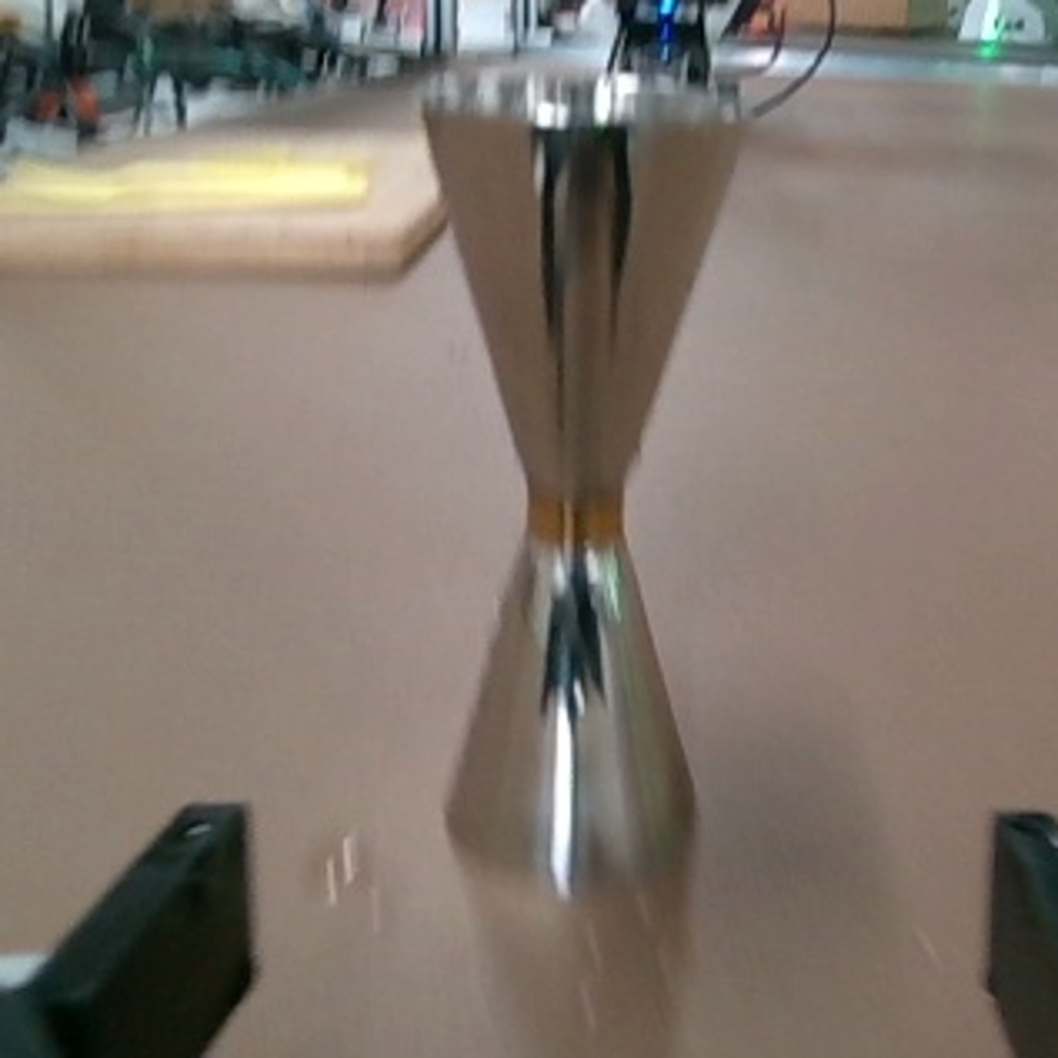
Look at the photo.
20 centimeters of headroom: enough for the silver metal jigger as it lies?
Yes
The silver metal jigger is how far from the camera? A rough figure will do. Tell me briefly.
17 centimeters.
